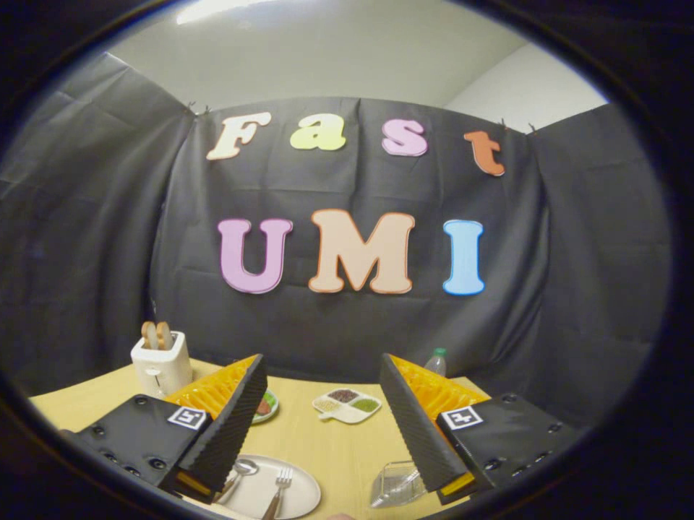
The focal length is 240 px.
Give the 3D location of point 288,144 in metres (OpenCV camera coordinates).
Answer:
(-0.240, -0.569, 0.874)

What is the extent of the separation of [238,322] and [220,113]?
1248 millimetres

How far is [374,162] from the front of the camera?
0.85m

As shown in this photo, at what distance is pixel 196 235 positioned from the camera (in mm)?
814

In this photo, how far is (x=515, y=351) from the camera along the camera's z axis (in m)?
0.68

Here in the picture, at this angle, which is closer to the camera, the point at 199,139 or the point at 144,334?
the point at 144,334

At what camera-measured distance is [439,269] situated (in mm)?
792

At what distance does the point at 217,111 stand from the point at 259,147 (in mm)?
520

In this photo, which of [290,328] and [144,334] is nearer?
[144,334]

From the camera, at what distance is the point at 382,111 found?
891 mm

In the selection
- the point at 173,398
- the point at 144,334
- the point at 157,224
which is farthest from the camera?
the point at 157,224

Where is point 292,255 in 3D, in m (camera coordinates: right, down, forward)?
(-0.188, -0.019, 0.804)

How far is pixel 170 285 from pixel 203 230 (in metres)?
0.31

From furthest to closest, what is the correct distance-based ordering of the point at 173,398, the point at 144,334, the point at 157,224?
the point at 157,224
the point at 144,334
the point at 173,398

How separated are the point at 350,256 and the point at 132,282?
0.92 meters

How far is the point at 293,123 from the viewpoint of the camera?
0.89 m

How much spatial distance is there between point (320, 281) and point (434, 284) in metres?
0.40

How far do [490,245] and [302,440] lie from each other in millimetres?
935

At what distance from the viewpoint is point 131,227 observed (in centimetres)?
68.4

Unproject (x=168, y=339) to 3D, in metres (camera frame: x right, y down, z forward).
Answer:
(-0.473, 0.241, 0.464)

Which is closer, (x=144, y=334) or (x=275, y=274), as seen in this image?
(x=144, y=334)

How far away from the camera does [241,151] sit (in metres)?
0.87

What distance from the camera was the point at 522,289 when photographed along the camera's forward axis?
0.73 meters
